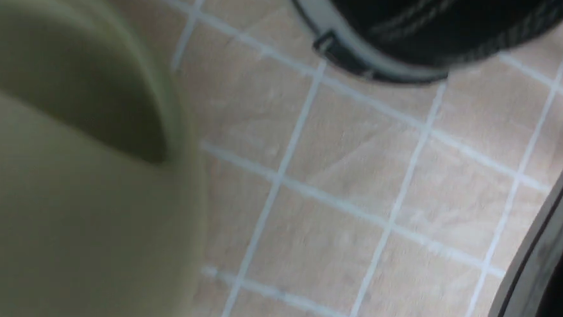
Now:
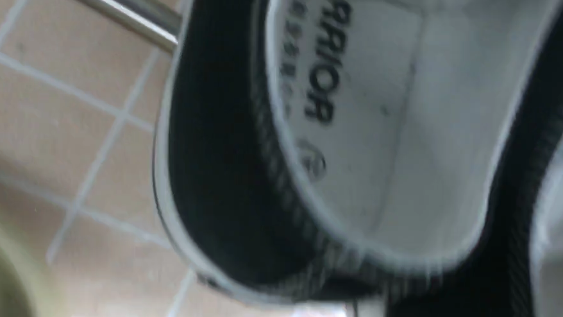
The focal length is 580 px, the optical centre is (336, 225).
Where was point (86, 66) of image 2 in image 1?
out of view
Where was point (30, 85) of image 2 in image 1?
out of view
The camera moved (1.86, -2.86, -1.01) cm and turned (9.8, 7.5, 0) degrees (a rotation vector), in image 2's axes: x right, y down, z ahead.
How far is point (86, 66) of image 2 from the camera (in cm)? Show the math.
Same point in image 1: out of view, so can't triangulate
Estimated depth ≈ 21.7 cm
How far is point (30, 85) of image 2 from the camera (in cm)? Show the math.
Same point in image 1: out of view, so can't triangulate
Estimated depth ≈ 20.9 cm
